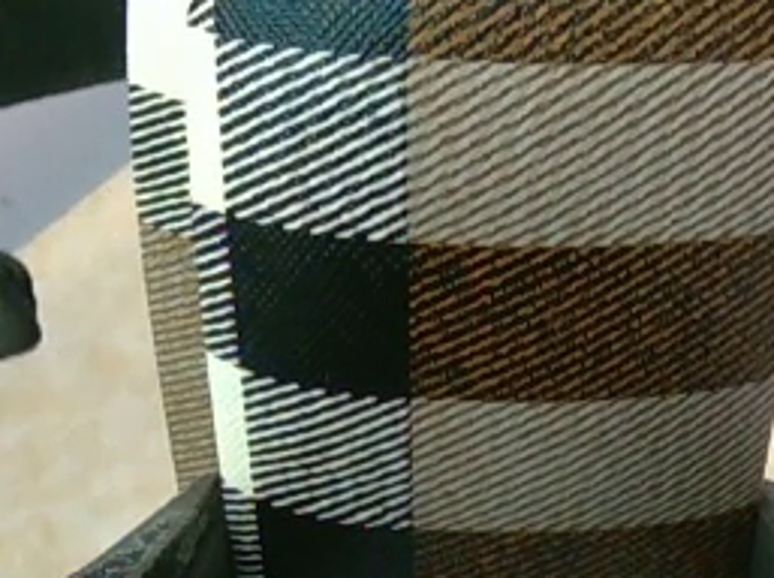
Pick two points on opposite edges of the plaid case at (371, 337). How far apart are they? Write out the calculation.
True size ≈ 6.7 cm
Edges: (152, 306), (772, 395)
Apparent size = sqrt((772 - 152)^2 + (395 - 306)^2) = 626 px
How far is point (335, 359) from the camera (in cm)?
11.4
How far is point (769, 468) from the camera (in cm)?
52.2
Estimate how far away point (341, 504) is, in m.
0.120
